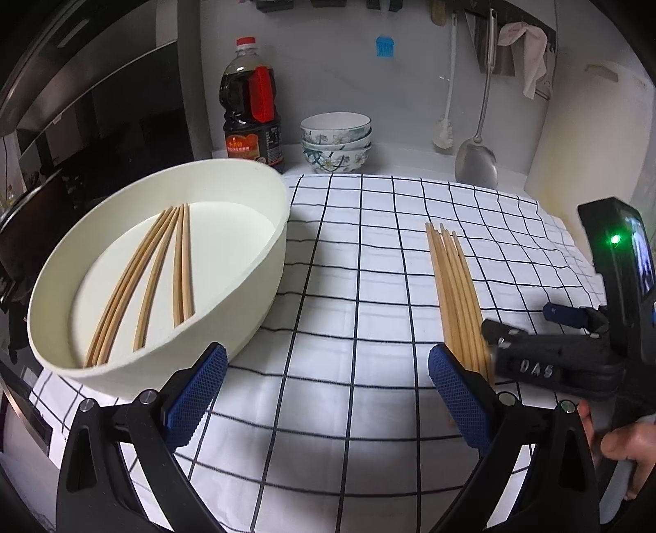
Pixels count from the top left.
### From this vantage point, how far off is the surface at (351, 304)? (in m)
Roughly 0.214 meters from the viewpoint.

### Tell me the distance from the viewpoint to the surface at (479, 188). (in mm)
The surface at (479, 188) sits about 343 millimeters away.

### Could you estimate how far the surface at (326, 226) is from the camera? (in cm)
29.2 centimeters from the camera.

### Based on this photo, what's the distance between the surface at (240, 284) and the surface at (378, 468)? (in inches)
5.3 inches

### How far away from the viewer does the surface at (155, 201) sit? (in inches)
Close to 10.7 inches.

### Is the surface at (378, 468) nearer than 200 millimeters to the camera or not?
yes

